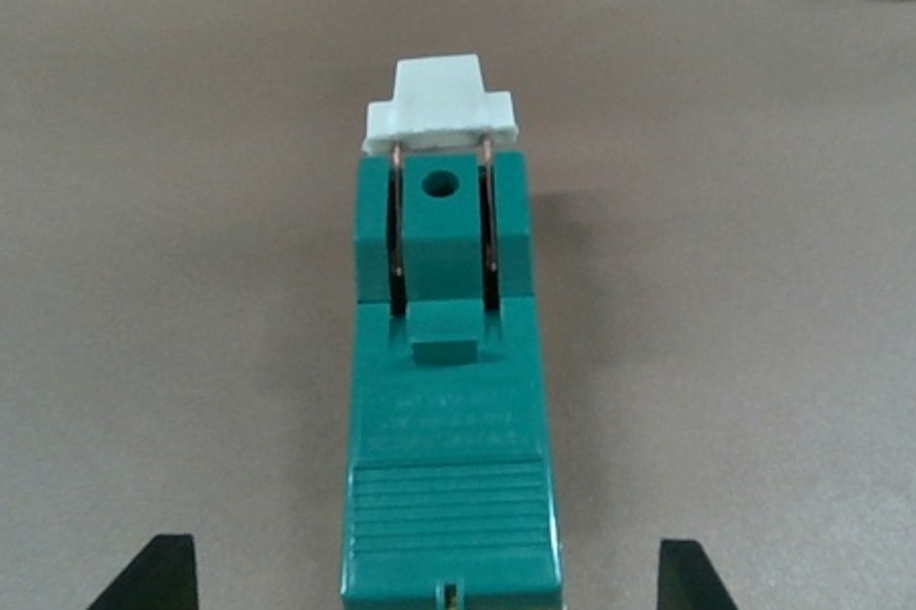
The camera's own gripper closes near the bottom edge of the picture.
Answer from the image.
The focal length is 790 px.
Q: What is the projected distance from the fingertips to the switch at (446, 422) along the approach direction in centimetres? Return JSON.
A: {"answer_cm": 0.6}
Q: Gripper-frame vertical error to the switch at (446, 422) in centimetres? Return JSON. Positive means down.
A: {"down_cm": -3.3}
Q: Left/right offset of the switch at (446, 422) with respect to the end effector in centimetres? Return JSON. Use signs: + is right.
A: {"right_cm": 0.4}
